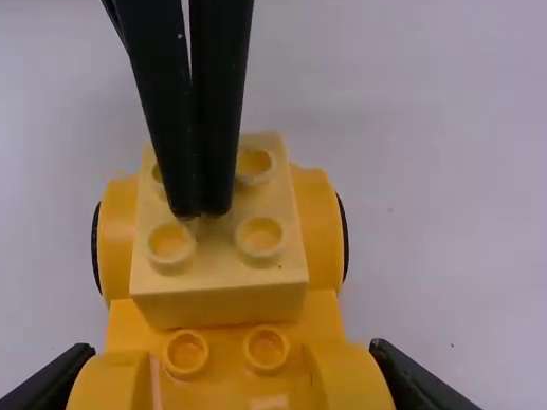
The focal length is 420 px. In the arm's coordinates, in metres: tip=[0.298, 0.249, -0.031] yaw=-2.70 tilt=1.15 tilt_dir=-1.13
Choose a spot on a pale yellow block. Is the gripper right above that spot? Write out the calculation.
Pale yellow block: at (219, 305)
Where the gripper would land: (230, 364)
Gap right in the picture ≈ -0.002 m
Gap up in the picture ≈ 0.004 m
Picture right, in the arm's axes = (cos(yaw), sin(yaw)) = (cos(-2.70), sin(-2.70)) = (-0.904, -0.427)
Picture up, in the arm's axes = (-sin(yaw), cos(yaw)) = (0.427, -0.904)
Move = gap right × picture right + gap up × picture up = -0.002 × (-0.904, -0.427) + 0.004 × (0.427, -0.904) = (0.004, -0.003) m
Target = tip + move = (0.298, 0.249) + (0.004, -0.003) = (0.302, 0.246) m
Distance to move = √(0.004² + (-0.003)²) = 0.005 m
Lined up (within 0.02 m)? 0.005 < 0.02, so yes
